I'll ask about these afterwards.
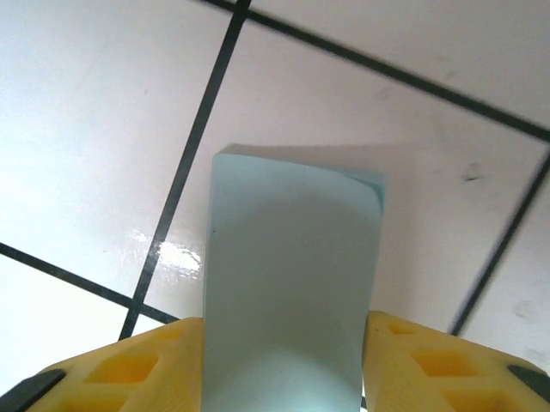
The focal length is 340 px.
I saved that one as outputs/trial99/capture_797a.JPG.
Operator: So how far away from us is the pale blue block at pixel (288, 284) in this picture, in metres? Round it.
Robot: 0.10 metres
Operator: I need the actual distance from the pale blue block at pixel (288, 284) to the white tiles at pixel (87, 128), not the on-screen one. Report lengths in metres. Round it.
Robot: 0.08 metres
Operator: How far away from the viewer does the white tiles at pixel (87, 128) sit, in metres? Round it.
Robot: 0.11 metres
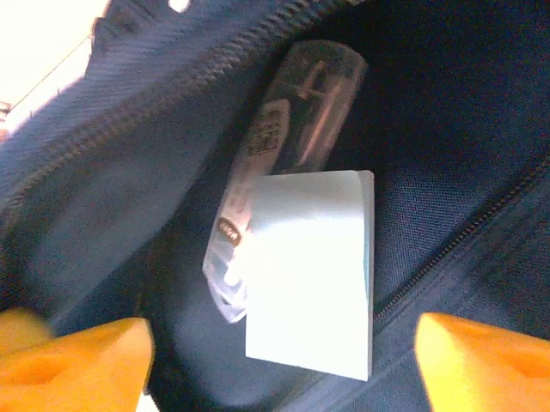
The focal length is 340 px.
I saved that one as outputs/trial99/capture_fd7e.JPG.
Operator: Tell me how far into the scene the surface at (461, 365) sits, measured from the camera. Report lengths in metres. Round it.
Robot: 0.07 metres
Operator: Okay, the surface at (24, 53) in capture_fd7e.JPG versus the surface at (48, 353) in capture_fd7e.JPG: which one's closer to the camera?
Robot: the surface at (48, 353) in capture_fd7e.JPG
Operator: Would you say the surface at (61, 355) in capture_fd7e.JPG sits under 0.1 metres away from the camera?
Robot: yes
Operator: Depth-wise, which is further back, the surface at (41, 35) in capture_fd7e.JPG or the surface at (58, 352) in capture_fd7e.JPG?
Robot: the surface at (41, 35) in capture_fd7e.JPG
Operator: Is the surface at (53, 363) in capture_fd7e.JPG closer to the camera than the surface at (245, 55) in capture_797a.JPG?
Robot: yes
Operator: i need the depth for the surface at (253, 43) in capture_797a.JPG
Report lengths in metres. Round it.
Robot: 0.10 metres
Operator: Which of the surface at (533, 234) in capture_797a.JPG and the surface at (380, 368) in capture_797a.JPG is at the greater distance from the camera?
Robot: the surface at (533, 234) in capture_797a.JPG
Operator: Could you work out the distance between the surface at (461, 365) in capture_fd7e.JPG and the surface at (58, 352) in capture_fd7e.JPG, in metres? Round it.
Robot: 0.09 metres
